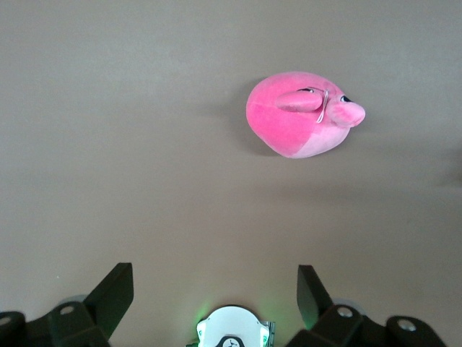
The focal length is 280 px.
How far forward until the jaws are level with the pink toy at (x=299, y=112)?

Roughly 265 millimetres

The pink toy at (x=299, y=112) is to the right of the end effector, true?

Yes

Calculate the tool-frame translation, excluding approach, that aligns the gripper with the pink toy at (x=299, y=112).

108 millimetres to the right, 135 millimetres up

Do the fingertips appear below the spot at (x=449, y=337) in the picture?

No

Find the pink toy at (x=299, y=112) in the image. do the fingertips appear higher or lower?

Lower

